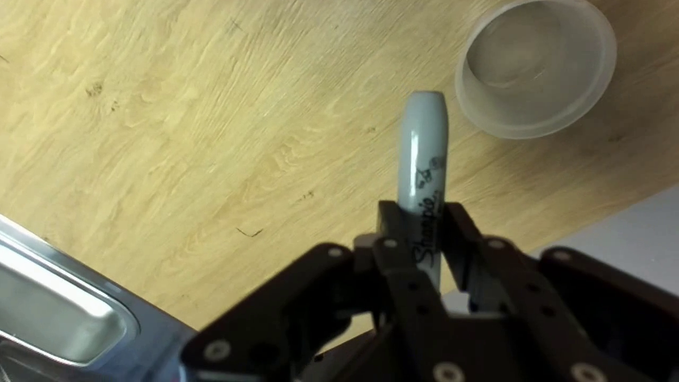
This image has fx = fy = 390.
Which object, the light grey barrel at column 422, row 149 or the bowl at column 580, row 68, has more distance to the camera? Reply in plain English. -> Measured from the camera, the farther of the light grey barrel at column 422, row 149 and the bowl at column 580, row 68 is the bowl.
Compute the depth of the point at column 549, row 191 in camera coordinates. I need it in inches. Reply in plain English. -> The z-distance from the camera to the point at column 549, row 191 is 17.7 in.
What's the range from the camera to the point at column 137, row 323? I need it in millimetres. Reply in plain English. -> The point at column 137, row 323 has a depth from the camera of 750 mm.
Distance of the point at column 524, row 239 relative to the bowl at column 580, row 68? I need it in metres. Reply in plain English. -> The point at column 524, row 239 lies at a distance from the bowl at column 580, row 68 of about 0.235 m.
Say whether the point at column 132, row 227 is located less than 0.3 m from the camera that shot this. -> no
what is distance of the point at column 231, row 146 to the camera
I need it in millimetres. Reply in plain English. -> From where the picture was taken, the point at column 231, row 146 is about 471 mm away.
